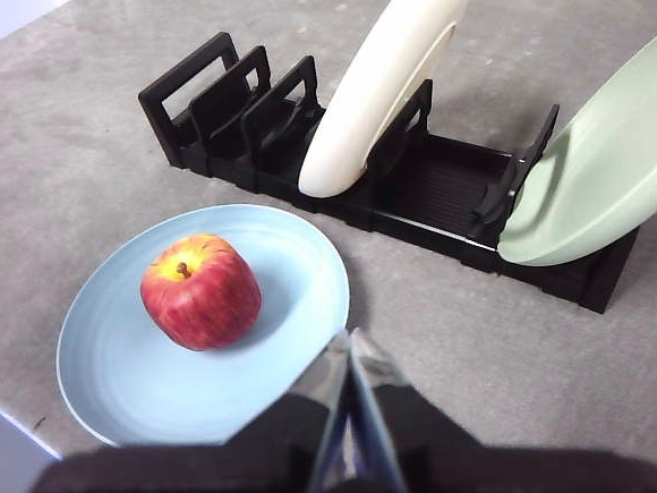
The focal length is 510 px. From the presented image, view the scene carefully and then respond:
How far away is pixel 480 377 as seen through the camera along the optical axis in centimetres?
32.1

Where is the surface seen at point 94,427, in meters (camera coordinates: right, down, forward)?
(-0.140, 0.109, 0.313)

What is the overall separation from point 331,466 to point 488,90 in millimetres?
496

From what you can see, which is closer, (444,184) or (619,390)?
(619,390)

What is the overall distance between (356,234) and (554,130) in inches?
8.45

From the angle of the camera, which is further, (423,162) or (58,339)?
(423,162)

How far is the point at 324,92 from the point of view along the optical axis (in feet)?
1.831

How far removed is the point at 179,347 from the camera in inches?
14.32

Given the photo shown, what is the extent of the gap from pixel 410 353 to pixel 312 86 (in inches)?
10.88

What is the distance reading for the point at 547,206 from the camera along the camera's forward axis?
38.3 cm

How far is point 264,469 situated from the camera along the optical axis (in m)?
0.055

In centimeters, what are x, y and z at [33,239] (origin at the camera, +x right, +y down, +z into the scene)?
(-26.1, -0.6, 46.7)

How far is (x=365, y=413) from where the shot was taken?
0.319 feet

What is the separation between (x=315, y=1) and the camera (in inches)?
27.81

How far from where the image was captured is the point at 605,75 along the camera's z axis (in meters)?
0.507

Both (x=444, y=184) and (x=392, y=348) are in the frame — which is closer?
(x=392, y=348)

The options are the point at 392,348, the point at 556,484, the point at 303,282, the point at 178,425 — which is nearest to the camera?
the point at 556,484

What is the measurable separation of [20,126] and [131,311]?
0.335 metres

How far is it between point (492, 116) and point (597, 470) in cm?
48.1

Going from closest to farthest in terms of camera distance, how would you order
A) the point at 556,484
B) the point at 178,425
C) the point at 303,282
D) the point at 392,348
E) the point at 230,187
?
the point at 556,484 < the point at 178,425 < the point at 392,348 < the point at 303,282 < the point at 230,187

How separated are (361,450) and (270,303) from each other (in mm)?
280

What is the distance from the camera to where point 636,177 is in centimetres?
23.0

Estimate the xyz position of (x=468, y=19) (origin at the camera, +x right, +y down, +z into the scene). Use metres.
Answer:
(0.170, -0.275, 0.617)
